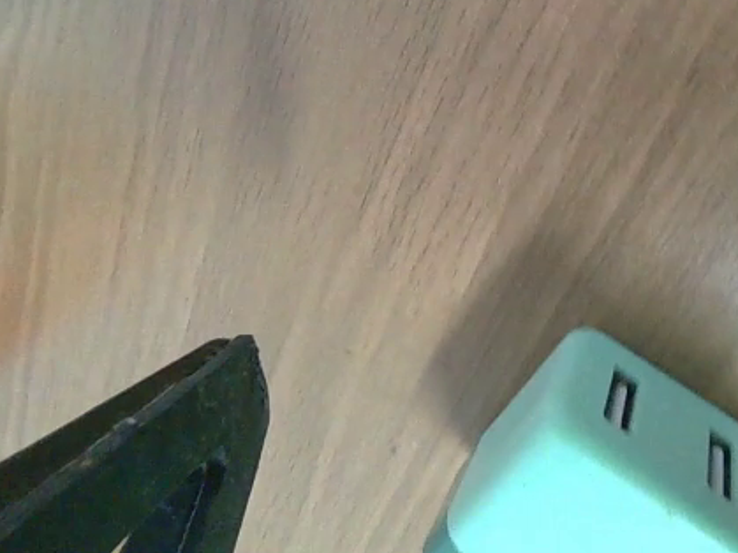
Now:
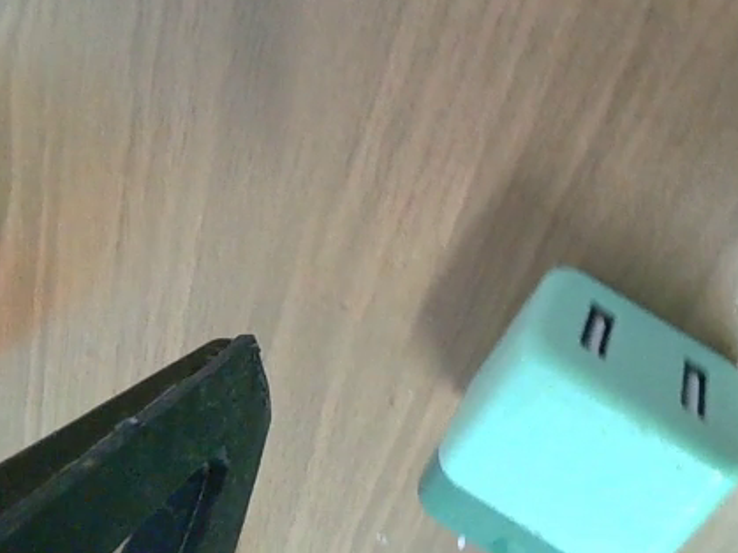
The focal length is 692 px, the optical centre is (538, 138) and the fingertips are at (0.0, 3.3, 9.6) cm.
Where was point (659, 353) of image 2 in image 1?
[685, 427]
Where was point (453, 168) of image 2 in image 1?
[473, 219]
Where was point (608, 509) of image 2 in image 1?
out of view
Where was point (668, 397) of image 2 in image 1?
[694, 477]
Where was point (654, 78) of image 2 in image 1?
[692, 140]
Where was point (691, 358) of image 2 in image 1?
[716, 430]
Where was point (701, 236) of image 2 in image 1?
[731, 304]
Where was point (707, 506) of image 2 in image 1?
out of view
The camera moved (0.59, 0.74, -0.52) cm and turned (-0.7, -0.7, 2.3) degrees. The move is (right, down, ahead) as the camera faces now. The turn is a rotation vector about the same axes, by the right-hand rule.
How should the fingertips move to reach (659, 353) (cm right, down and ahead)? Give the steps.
Same point in image 1: (685, 427)
Lens distortion: small
Corrected for the turn = (685, 427) rotated by (0.7, 0.7, -2.3) degrees = (704, 412)
Shift in y = 412 − 353 = 59 px
Pixels from centre = 412 − 138 = 274 px
Depth = (focal length × move down − pixels from centre × move ahead) / shift = (692 × 0.74 − 274 × (-0.52)) / 59 = (512.08 − (-142.48)) / 59 = 654.56 / 59 = 11.1 cm
Right of the camera = (x − centre x) × depth / focal length = (659 − 538) × 11.1 / 692 = 1.9 cm
Down from the camera = (y − centre y) × depth / focal length = (353 − 138) × 11.1 / 692 = 3.4 cm
Offset = (right, down, depth) − fingertips = (1.9, 3.4, 11.1) − (0.0, 3.3, 9.6) = (1.9, 0.1, 1.5) cm
Between the fingers? maybe
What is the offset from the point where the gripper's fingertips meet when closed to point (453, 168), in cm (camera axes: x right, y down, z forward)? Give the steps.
Same point in image 1: (473, 219)
Lens distortion: small
Corrected for the turn = (473, 219) rotated by (0.7, 0.7, -2.3) degrees = (485, 213)
Shift in y = 213 − 168 = 45 px
Pixels from centre = 213 − 138 = 75 px
Depth = (focal length × move down − pixels from centre × move ahead) / shift = (692 × 0.74 − 75 × (-0.52)) / 45 = (512.08 − (-39)) / 45 = 551.08 / 45 = 12.2 cm
Right of the camera = (x − centre x) × depth / focal length = (453 − 538) × 12.2 / 692 = -1.5 cm
Down from the camera = (y − centre y) × depth / focal length = (168 − 138) × 12.2 / 692 = 0.5 cm
Offset = (right, down, depth) − fingertips = (-1.5, 0.5, 12.2) − (0.0, 3.3, 9.6) = (-1.5, -2.8, 2.6) cm
Between the fingers? no
